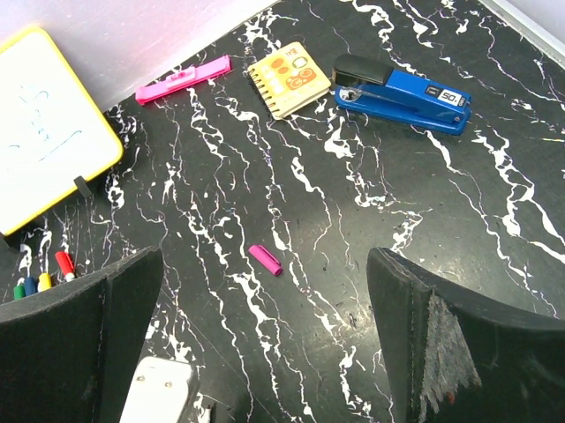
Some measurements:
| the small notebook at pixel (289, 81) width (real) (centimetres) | 8.0 |
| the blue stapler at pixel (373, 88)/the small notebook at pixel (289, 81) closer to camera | blue stapler |
